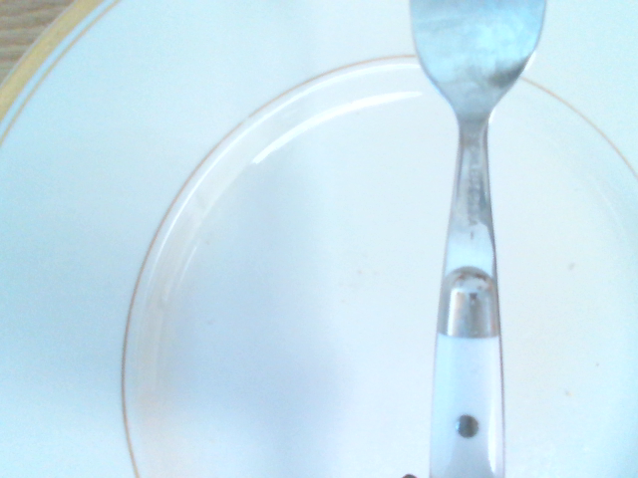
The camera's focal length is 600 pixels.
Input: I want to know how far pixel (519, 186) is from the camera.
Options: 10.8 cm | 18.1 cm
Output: 18.1 cm
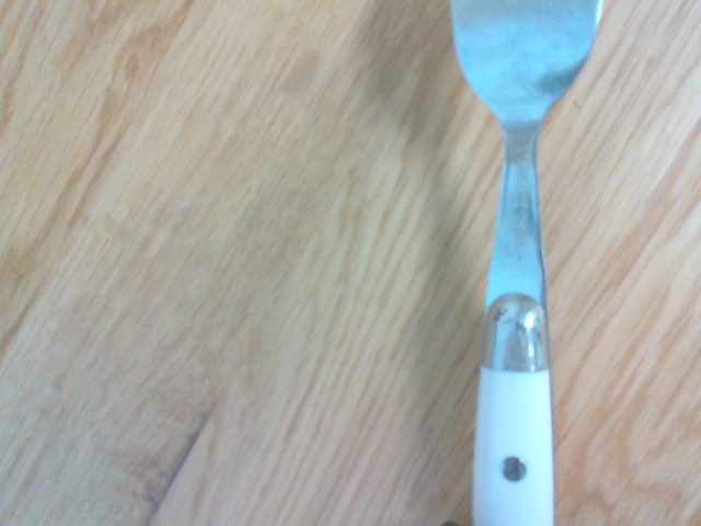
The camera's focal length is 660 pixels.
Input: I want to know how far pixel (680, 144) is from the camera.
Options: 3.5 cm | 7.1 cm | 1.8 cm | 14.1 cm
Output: 14.1 cm
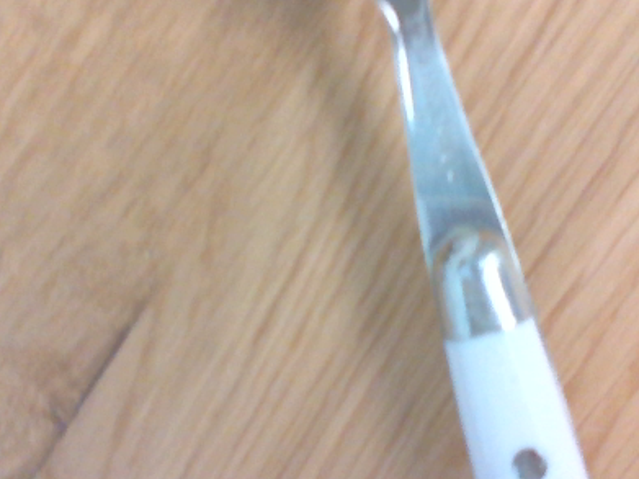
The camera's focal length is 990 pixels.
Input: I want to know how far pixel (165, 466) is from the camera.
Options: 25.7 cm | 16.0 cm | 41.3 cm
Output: 16.0 cm
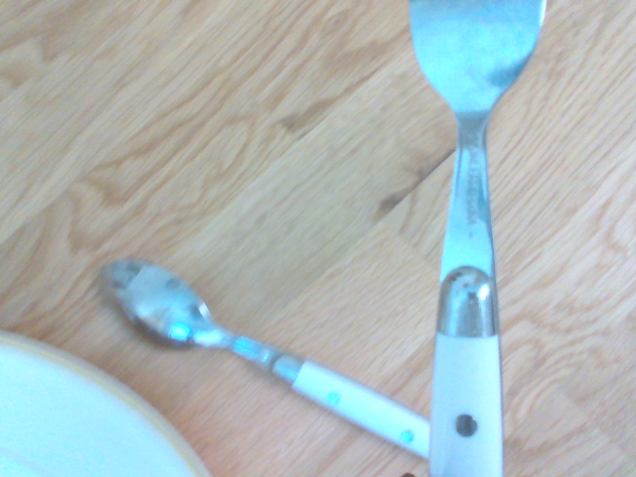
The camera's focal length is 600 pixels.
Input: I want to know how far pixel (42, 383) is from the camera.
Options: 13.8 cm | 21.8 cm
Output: 21.8 cm
